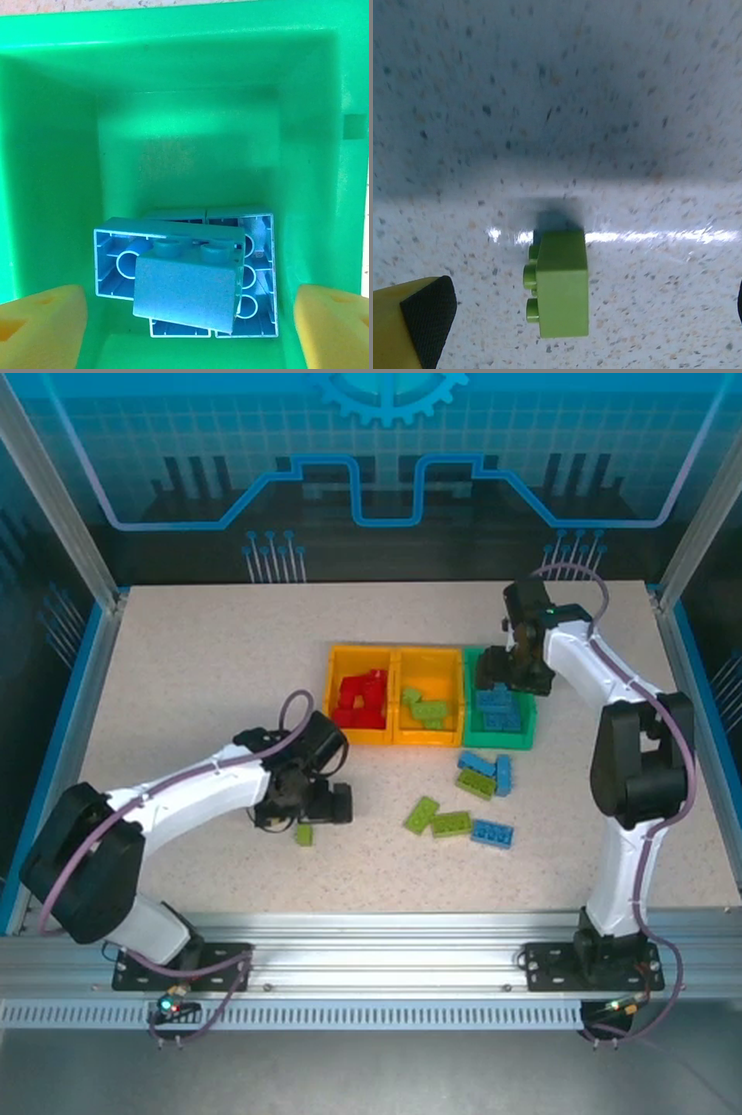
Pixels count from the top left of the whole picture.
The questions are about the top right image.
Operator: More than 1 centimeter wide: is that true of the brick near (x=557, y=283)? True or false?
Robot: True
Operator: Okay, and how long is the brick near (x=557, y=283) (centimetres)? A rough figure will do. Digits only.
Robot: 4
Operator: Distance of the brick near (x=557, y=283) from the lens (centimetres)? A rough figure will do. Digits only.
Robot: 11
